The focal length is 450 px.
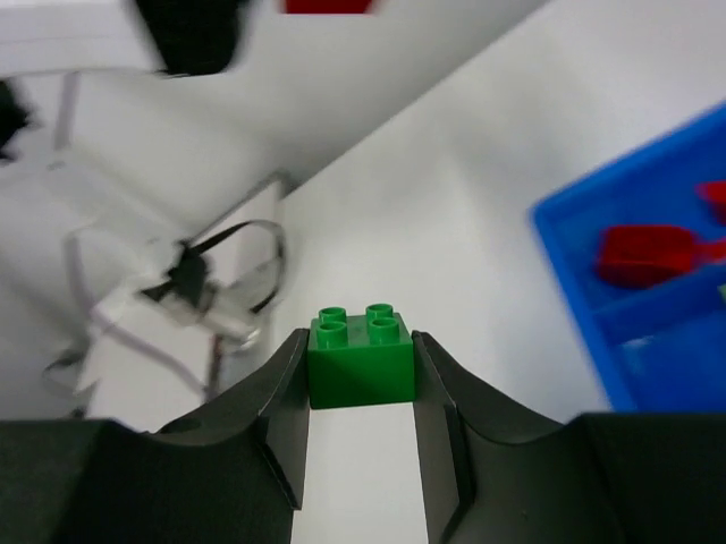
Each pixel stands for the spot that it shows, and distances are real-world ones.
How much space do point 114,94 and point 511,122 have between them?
2.063 ft

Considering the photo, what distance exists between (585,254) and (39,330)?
55.83 inches

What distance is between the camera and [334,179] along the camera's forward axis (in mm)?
711

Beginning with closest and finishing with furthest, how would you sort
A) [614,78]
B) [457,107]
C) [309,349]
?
[309,349]
[614,78]
[457,107]

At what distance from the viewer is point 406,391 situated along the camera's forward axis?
0.433ft

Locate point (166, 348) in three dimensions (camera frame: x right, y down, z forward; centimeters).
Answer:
(-36.1, 12.5, 78.1)

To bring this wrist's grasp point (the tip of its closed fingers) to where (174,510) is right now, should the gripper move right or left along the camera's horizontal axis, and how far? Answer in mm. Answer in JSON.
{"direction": "left", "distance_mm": 18}

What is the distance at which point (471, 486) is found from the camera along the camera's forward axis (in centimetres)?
6.6

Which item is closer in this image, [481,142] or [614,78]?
[614,78]

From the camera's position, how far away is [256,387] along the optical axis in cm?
9.5

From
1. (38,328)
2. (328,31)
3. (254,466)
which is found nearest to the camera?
(254,466)

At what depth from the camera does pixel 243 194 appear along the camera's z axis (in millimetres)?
896

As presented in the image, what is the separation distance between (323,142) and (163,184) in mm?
327

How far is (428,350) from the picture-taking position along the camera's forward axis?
0.401 feet

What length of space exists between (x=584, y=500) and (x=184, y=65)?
33.3cm

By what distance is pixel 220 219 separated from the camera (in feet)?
3.08

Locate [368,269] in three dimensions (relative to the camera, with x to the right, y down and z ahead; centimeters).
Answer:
(-0.4, -1.0, 55.2)

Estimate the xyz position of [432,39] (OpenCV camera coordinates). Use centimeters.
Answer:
(9.6, -37.1, 69.0)

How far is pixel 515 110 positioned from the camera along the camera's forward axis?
52.3 cm

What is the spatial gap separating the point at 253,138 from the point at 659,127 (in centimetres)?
63.4

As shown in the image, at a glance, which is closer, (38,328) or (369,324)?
(369,324)

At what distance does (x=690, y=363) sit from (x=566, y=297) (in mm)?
97

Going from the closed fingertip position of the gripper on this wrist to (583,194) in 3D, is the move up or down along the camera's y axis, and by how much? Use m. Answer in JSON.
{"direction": "up", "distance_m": 0.080}

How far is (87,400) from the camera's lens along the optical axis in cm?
88.9

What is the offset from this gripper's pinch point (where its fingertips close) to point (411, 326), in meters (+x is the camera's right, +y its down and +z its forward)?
(0.044, 0.030, 0.314)

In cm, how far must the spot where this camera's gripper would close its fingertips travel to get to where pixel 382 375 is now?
2.1

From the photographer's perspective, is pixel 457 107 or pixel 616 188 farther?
pixel 457 107
